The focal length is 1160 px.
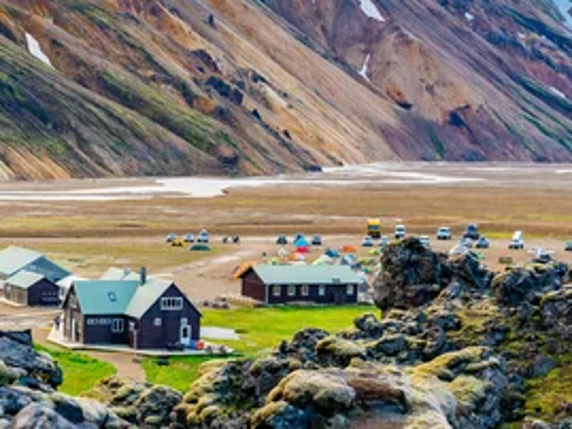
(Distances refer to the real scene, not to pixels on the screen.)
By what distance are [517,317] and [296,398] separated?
20416mm

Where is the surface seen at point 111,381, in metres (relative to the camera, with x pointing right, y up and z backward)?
(-8.27, -7.93, -54.26)

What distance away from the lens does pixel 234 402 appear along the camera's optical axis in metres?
36.5

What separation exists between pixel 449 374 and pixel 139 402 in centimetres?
1125

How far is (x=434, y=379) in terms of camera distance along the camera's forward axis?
3782cm

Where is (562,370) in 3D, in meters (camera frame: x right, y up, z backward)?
(9.99, -5.70, -42.81)

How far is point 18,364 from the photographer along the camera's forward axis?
3682 centimetres

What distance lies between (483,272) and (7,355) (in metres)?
25.4

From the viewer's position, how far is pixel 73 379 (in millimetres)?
67354

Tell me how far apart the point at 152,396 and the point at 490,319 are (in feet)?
45.5

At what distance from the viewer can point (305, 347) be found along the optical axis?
44477 millimetres

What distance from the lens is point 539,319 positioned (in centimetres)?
4596

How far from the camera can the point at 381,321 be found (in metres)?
50.3

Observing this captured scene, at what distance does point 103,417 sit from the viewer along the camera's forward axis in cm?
2648

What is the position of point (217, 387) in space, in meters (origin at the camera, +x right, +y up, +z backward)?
(-2.20, -5.64, -37.37)

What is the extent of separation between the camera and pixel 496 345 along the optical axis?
147 feet
